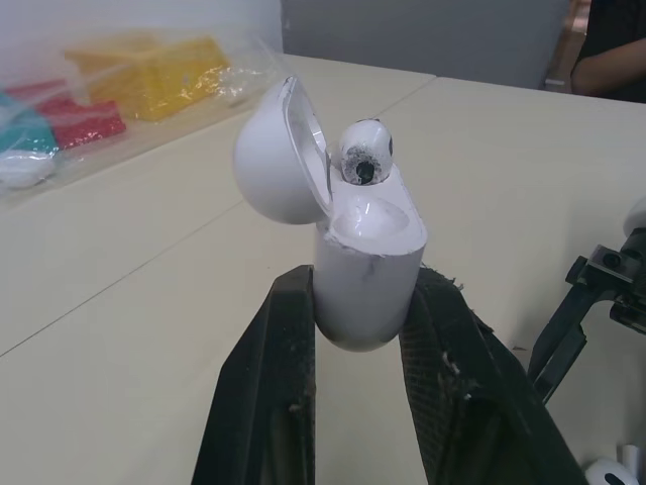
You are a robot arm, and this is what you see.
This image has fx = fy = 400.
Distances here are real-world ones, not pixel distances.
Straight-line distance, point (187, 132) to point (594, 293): 43 cm.
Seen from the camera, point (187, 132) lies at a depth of 46 cm.
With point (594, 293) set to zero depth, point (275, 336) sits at -10 cm.
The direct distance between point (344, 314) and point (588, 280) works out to 14 cm.
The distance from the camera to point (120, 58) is 45 cm.
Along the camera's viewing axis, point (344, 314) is 7 cm out.
